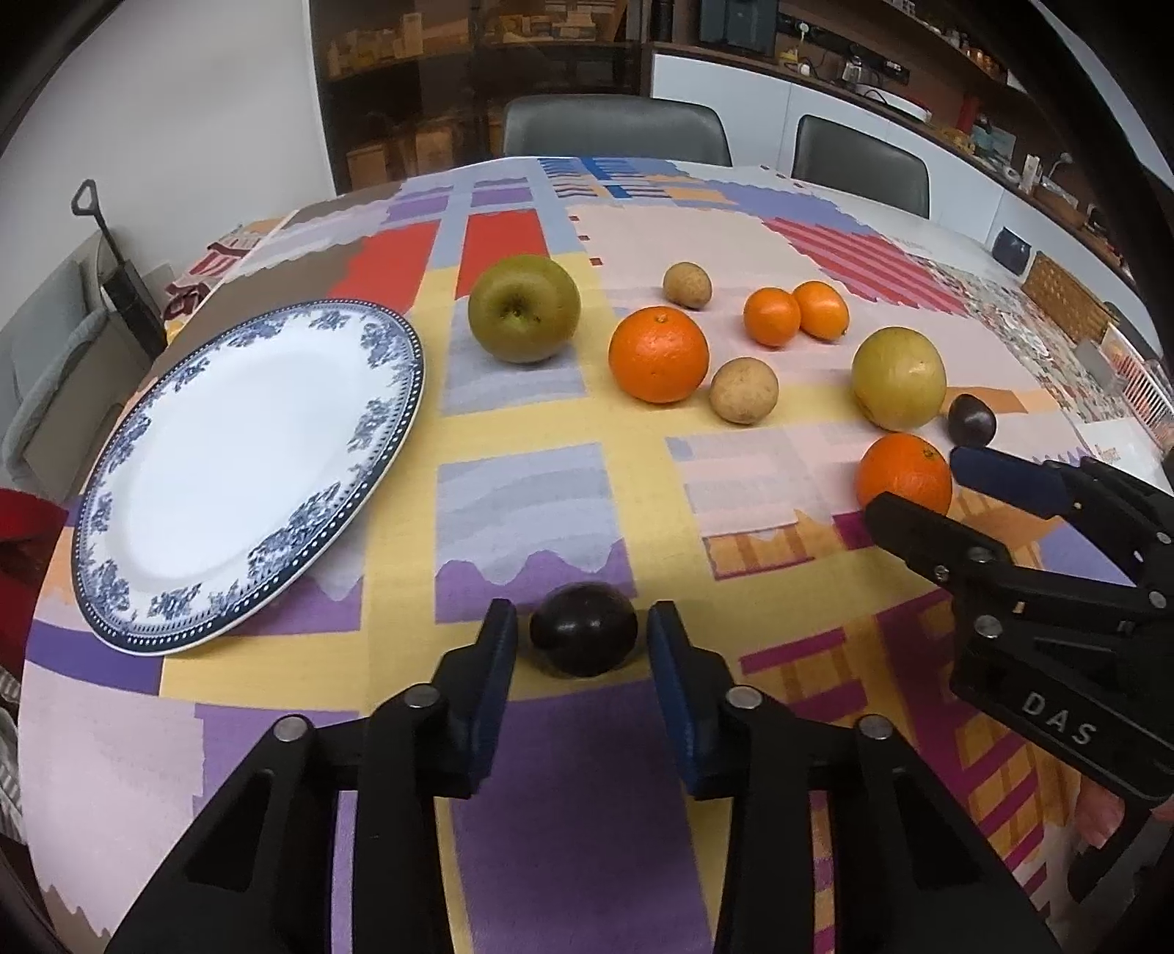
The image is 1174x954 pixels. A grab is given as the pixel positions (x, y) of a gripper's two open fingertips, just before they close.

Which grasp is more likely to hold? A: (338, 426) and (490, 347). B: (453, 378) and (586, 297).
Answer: B

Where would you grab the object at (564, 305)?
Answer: [[448, 339], [605, 325]]

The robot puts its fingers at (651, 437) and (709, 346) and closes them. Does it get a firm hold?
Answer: Yes

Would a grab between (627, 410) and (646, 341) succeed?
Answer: Yes

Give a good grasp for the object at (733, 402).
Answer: [[626, 433], [715, 349]]

